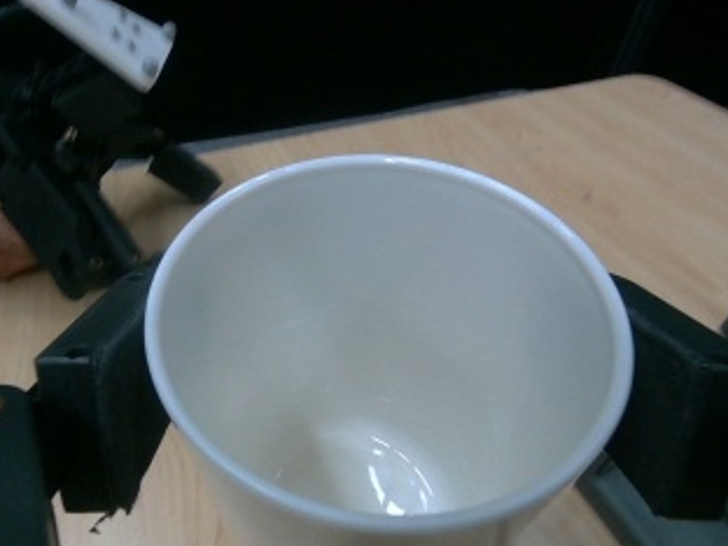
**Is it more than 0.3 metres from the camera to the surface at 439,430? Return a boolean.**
false

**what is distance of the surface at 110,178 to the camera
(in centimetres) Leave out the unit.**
32.9

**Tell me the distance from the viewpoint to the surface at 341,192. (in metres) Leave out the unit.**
0.099

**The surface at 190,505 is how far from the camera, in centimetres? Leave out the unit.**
18.5

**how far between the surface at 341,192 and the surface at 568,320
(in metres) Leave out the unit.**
0.046

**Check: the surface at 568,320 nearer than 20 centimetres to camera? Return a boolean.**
true

